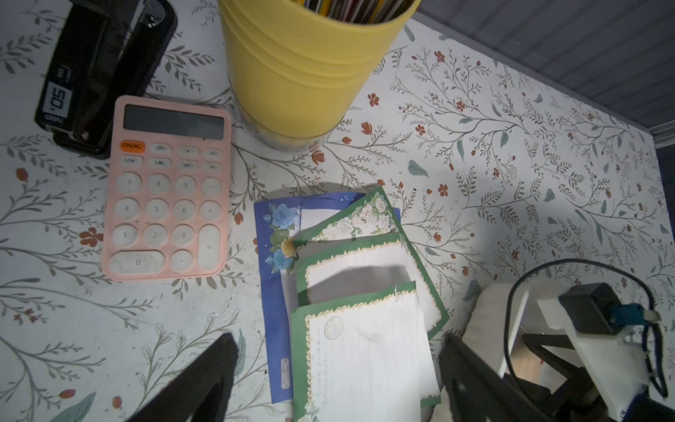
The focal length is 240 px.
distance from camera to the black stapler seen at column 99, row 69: 17.1 cm
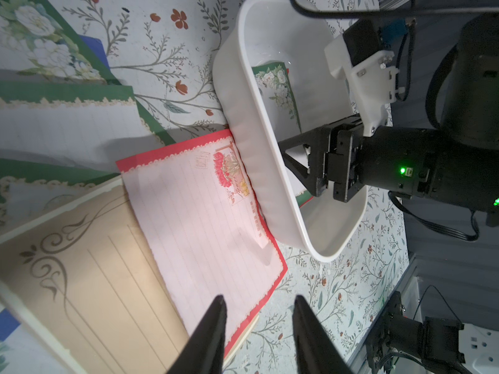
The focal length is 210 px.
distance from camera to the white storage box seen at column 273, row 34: 23.8 cm
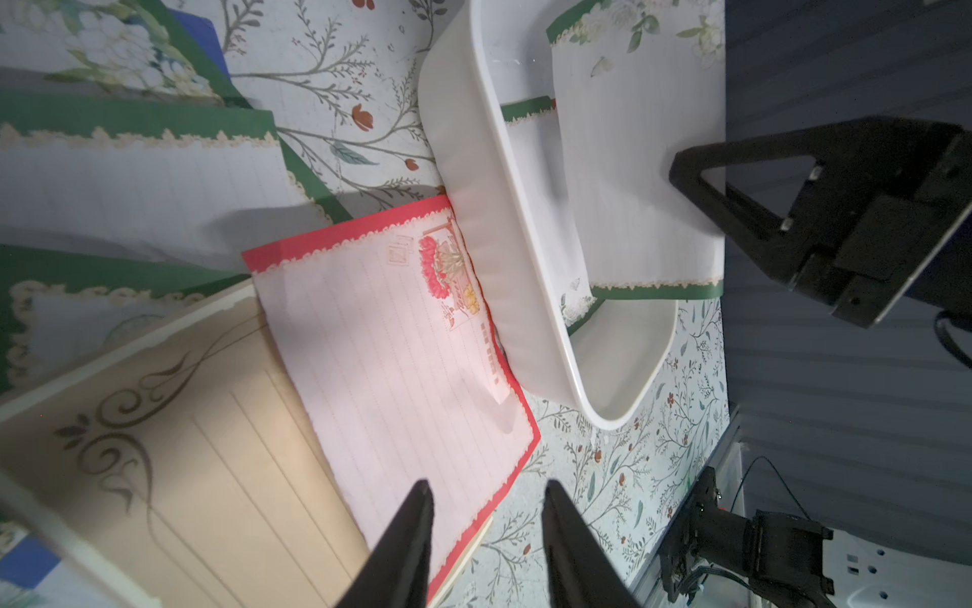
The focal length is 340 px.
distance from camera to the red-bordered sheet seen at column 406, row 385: 16.6 cm
